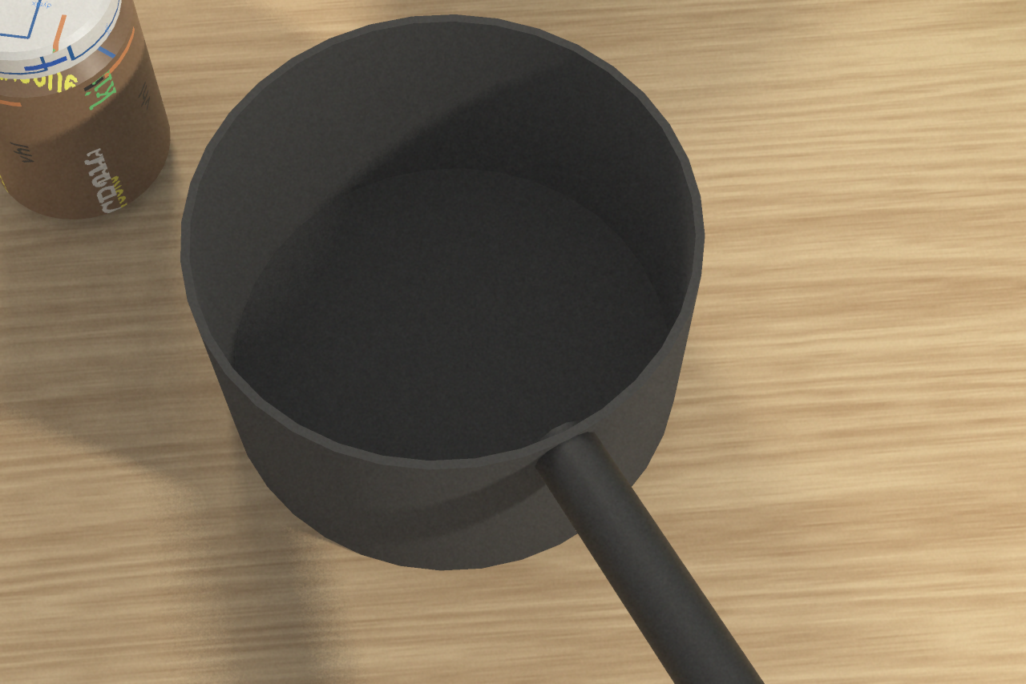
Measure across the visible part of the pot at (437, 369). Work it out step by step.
Physical span ≈ 15.0 cm
Edge pixels: (224, 397), (687, 337)
Span in the image = √((687 − 224)² + (397 − 337)²) = 467 px
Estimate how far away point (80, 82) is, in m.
0.68
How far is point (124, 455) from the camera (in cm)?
71.5
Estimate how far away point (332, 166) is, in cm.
73.7
